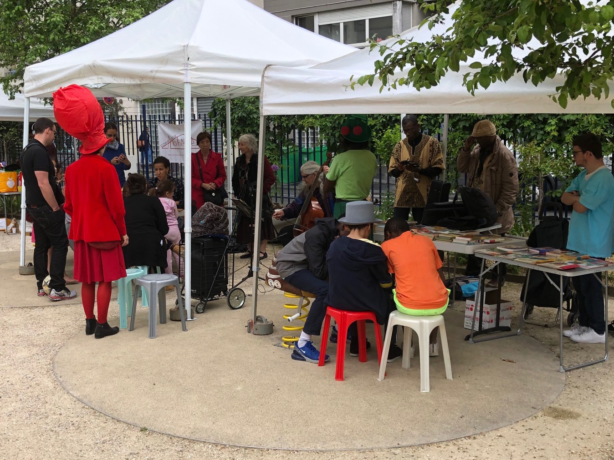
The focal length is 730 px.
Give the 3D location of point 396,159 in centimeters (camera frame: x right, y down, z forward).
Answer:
(100, -79, 828)

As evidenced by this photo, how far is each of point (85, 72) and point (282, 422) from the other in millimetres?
4367

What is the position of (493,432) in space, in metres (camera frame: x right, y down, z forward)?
(1.11, 1.22, 4.47)

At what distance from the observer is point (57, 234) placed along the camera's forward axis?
25.3 ft

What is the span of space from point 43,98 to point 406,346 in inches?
251

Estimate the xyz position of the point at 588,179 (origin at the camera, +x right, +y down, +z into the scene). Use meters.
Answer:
(2.26, -0.40, 6.07)

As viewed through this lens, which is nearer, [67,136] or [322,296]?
[322,296]

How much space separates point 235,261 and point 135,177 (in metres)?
3.20

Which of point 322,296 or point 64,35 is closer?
point 322,296

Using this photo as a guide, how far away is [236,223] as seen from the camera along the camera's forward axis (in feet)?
32.6

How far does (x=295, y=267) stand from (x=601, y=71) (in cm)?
291

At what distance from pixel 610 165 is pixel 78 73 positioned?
6403mm

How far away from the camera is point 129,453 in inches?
162

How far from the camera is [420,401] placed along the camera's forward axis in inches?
193

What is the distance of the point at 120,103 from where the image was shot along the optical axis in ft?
51.3

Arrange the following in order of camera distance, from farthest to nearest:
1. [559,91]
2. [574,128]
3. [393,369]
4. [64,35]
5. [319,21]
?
[319,21], [64,35], [574,128], [393,369], [559,91]

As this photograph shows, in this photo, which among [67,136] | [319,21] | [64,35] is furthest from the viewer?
[319,21]

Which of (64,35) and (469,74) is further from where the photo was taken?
(64,35)

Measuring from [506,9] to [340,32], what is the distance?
20.1m

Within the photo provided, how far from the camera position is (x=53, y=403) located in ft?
16.0

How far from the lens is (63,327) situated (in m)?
6.73

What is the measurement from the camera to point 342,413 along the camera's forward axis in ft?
15.3

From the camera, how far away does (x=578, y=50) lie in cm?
555
